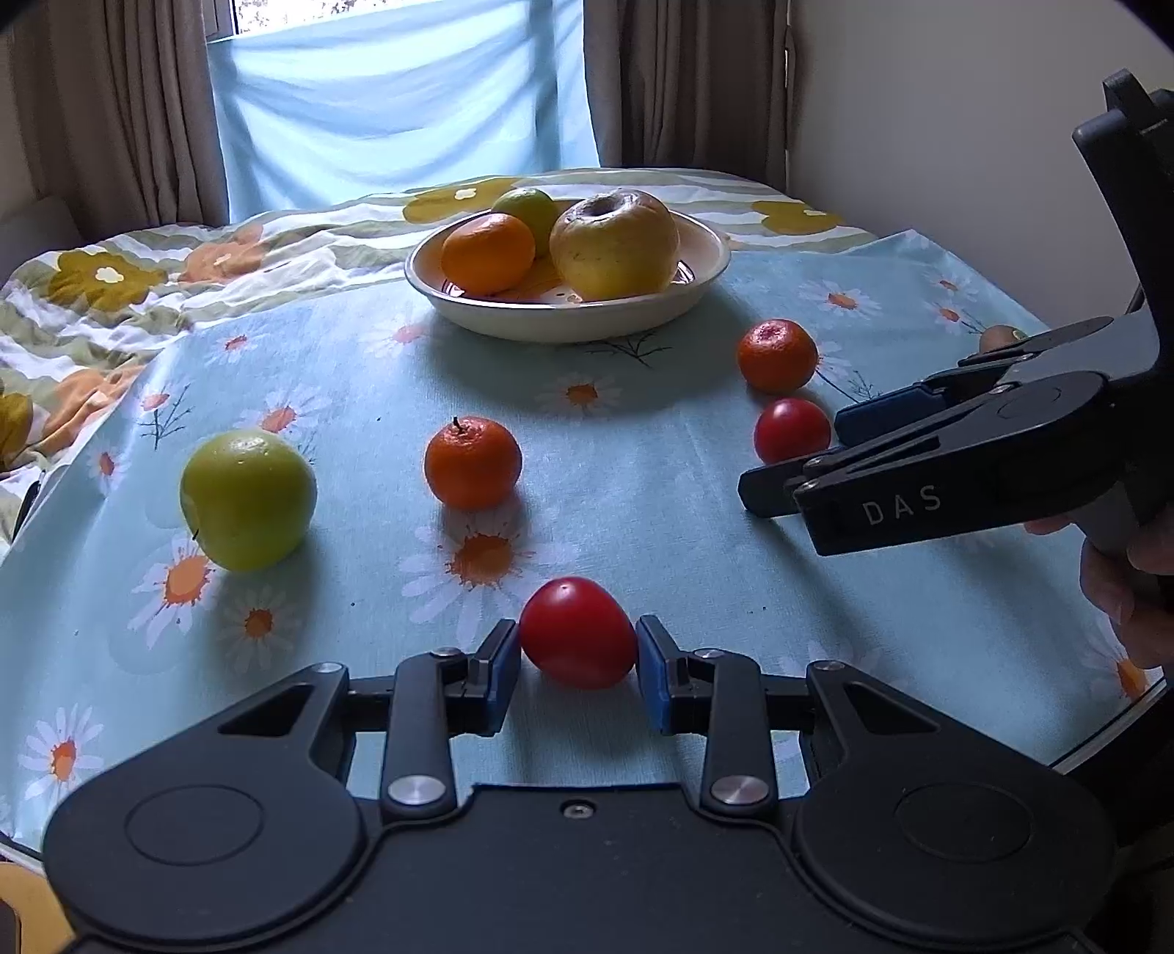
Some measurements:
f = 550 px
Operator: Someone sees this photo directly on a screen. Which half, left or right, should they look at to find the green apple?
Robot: Left.
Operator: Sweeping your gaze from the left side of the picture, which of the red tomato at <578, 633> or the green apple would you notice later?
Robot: The red tomato.
